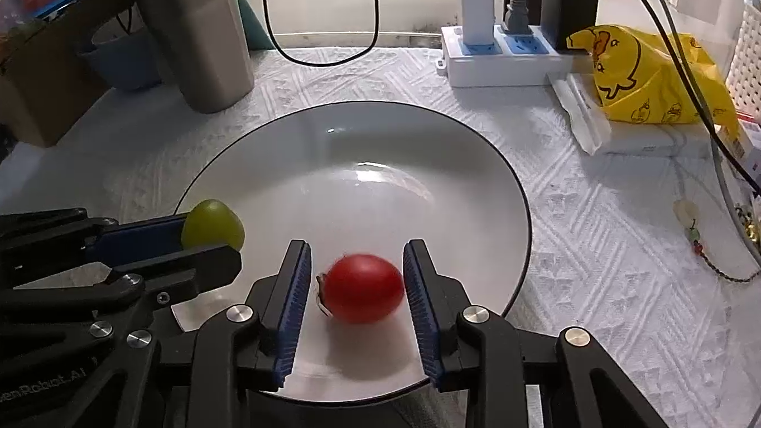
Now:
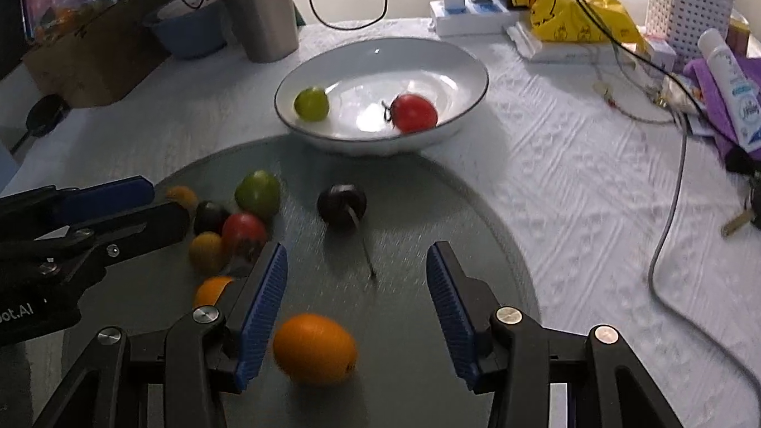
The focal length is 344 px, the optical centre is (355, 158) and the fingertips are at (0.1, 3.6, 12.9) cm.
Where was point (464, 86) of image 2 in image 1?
[486, 224]
